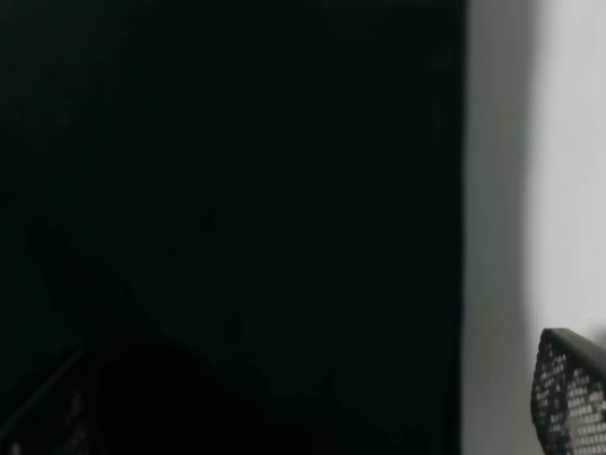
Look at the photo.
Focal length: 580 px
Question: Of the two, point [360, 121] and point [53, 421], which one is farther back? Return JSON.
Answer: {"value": "point [360, 121]"}

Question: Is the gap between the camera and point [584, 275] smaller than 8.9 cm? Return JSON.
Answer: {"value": false}

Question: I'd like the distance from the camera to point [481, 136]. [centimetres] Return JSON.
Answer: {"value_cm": 13.6}

